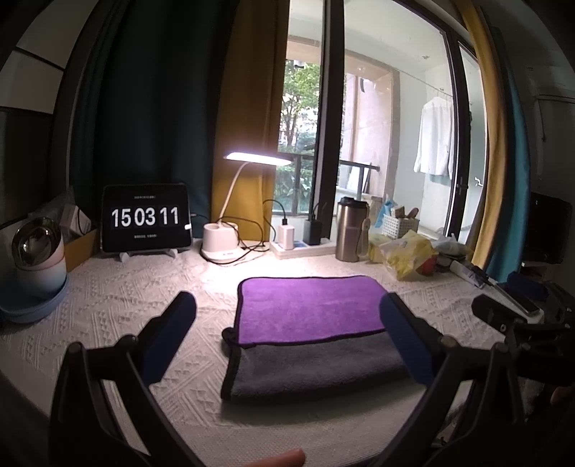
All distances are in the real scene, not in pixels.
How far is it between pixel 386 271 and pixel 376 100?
8.505 feet

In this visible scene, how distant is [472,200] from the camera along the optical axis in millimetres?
1378

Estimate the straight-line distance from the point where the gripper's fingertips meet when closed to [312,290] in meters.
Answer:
0.296

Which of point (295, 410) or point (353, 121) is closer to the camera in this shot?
point (295, 410)

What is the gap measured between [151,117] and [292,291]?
22.48 inches

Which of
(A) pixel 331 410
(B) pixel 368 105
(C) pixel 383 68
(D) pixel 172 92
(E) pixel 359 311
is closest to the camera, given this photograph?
(A) pixel 331 410

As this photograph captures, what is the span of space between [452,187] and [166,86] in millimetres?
1352

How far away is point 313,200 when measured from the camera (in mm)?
790

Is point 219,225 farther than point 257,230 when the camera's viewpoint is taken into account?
No

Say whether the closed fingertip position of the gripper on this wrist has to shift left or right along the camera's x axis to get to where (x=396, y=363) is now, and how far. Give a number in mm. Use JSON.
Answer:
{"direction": "right", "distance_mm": 131}

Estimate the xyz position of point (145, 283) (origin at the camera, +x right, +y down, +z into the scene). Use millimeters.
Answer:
(-269, 99, 354)

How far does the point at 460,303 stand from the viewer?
1.135ft

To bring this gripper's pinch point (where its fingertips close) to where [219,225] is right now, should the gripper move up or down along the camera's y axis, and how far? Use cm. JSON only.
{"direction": "up", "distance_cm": 5.4}

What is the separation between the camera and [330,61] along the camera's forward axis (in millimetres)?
610

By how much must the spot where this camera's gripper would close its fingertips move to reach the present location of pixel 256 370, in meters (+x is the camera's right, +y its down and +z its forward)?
(-0.032, 0.118, 0.077)

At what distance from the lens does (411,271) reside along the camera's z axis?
1.492ft

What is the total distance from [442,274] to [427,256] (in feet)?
0.373

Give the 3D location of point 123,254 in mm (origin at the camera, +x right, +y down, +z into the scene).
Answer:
(-382, 53, 416)

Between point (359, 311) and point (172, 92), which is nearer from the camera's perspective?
point (359, 311)

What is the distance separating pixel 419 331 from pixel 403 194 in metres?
2.573

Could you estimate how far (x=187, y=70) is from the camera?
42.3 centimetres

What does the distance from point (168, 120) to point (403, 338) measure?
0.641 meters

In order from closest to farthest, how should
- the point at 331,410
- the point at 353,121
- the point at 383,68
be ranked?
1. the point at 331,410
2. the point at 383,68
3. the point at 353,121

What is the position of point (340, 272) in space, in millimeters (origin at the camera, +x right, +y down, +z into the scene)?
(129, 96, 507)

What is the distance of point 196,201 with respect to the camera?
57.8 cm

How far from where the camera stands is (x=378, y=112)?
2.237 meters

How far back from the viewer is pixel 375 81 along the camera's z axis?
2159mm
